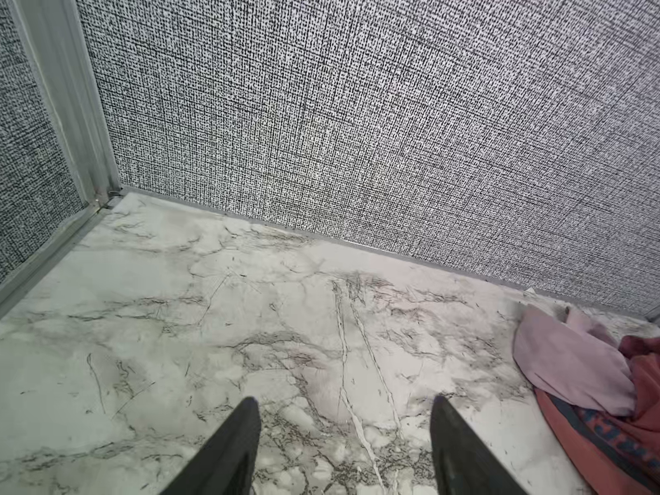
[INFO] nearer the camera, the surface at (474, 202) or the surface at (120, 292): The surface at (120, 292)
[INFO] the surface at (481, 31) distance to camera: 334 mm
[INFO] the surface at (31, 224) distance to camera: 376 mm
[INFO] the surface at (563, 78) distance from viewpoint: 360 mm
